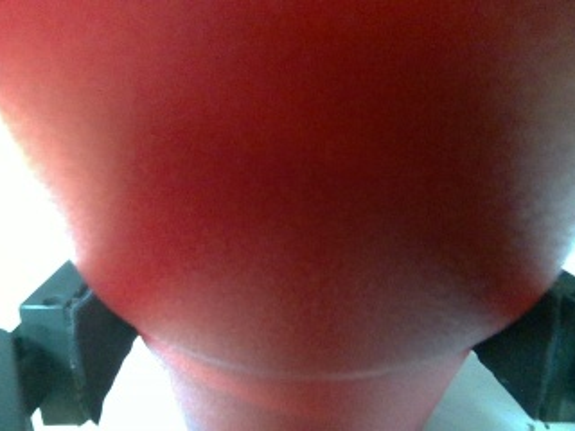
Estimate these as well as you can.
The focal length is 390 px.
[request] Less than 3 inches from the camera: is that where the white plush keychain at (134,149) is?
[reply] no white plush keychain visible
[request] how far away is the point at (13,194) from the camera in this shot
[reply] about 8.5 inches
